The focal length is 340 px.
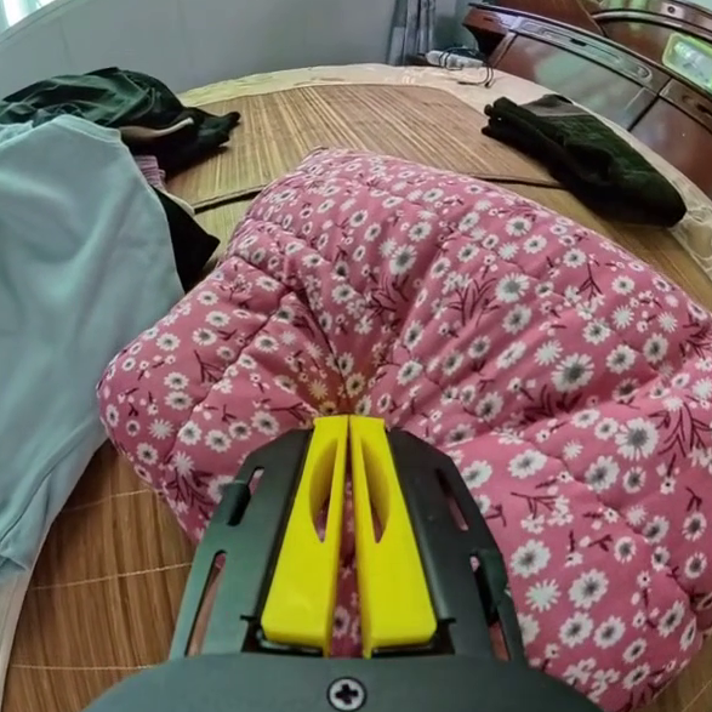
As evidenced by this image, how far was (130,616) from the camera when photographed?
0.502ft

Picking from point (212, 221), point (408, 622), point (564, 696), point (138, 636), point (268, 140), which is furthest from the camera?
point (268, 140)

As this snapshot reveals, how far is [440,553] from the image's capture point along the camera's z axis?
0.068 m

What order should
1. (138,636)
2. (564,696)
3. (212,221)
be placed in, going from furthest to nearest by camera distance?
(212,221), (138,636), (564,696)

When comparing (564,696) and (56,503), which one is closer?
(564,696)

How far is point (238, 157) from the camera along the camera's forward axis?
498mm

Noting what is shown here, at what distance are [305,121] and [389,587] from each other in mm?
754

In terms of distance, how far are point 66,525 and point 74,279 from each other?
0.639 ft

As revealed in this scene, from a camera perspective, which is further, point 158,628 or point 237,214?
point 237,214

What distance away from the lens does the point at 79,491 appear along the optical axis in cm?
20.3

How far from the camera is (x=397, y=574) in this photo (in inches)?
2.50

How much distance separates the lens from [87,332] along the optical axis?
0.702 feet

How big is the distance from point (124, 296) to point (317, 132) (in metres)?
0.483

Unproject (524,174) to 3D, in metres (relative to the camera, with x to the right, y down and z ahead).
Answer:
(0.283, -0.322, 0.516)

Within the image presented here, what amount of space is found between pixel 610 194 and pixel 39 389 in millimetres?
736

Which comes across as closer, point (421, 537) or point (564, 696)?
point (564, 696)

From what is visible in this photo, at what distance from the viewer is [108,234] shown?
0.790ft

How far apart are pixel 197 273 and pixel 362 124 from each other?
1.554 ft

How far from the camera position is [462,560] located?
6.6 centimetres

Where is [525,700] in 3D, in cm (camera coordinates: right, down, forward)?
(3.0, 5.4, 3.3)

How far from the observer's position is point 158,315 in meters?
0.259

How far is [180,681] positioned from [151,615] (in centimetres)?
20.0

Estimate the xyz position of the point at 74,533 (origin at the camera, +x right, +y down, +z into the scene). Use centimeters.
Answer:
(-22.0, 12.4, 18.4)
